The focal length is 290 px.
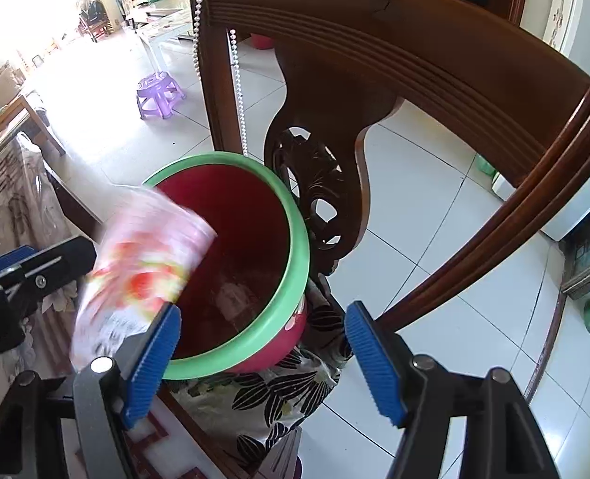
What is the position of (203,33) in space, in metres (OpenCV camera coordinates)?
(-0.102, -0.247, 0.268)

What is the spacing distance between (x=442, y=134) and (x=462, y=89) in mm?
1473

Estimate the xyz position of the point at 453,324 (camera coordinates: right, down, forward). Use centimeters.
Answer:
(58.1, 30.6, 90.0)

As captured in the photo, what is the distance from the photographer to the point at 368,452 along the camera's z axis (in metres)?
0.713

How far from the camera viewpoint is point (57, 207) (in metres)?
0.327

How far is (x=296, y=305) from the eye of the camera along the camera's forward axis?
236mm

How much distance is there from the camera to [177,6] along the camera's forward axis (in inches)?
74.82

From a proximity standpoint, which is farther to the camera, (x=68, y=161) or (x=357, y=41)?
(x=68, y=161)

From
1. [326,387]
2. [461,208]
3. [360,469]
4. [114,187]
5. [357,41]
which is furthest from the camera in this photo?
[114,187]

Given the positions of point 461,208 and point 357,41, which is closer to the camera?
point 357,41

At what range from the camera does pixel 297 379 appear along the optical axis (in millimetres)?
422

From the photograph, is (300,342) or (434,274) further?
(300,342)

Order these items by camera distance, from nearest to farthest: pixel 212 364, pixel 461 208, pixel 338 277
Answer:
pixel 212 364, pixel 338 277, pixel 461 208

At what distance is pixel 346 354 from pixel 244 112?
144.1 cm

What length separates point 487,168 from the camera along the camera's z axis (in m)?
1.167

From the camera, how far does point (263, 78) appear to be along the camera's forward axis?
5.416ft

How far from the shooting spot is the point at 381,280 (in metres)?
0.999

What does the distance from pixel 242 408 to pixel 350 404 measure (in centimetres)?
54.9

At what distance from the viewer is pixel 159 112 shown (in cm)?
151.9

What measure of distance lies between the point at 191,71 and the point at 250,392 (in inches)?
85.91

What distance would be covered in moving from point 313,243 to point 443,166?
1.180 meters

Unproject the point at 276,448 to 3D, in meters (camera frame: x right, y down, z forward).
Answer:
(-0.022, 0.366, 0.408)

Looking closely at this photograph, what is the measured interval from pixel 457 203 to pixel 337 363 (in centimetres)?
102.5
